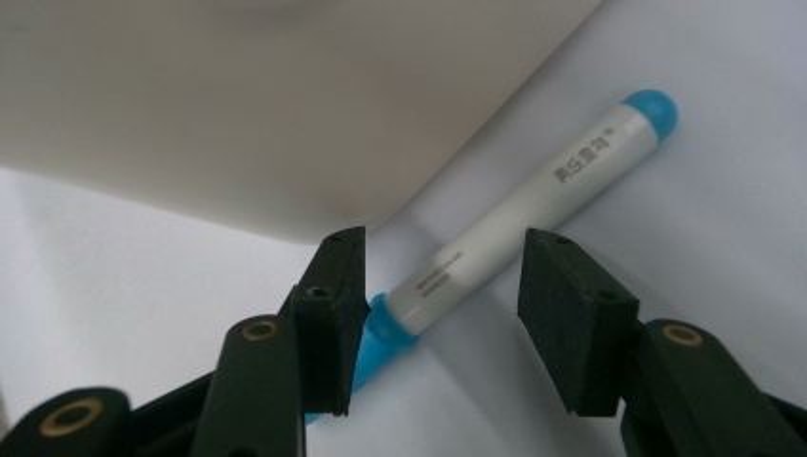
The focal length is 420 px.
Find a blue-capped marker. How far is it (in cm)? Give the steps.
Location: (636, 126)
Endpoints: (487, 214), (518, 252)
Size in the image = √((518 − 487)² + (252 − 214)²) = 49 px
True size ≈ 1.3 cm
Distance = focal length × true size ÷ size in the image = 420 × 1.3 ÷ 49 = 11.1 cm
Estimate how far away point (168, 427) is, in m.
0.06
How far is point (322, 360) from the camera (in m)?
0.07
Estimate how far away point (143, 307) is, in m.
0.16
